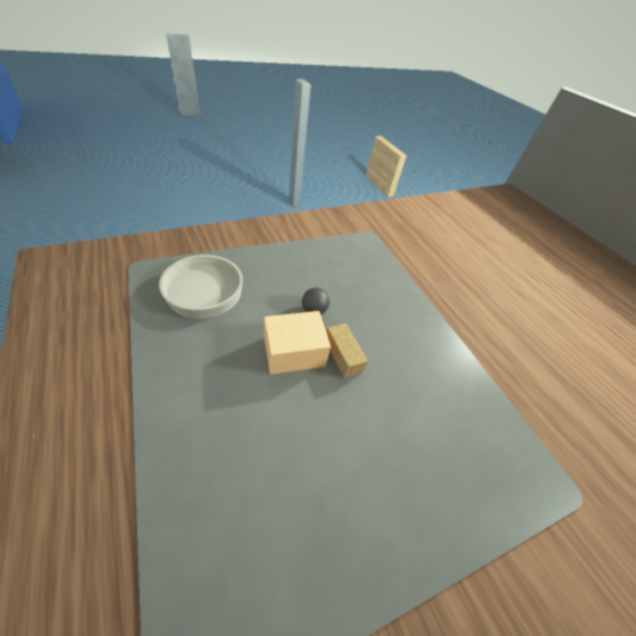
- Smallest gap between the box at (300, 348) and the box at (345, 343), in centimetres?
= 1.0
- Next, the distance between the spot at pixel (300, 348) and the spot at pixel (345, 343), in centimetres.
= 6.4
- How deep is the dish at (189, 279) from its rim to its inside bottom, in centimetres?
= 1.6
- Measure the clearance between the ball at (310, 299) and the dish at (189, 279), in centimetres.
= 8.6
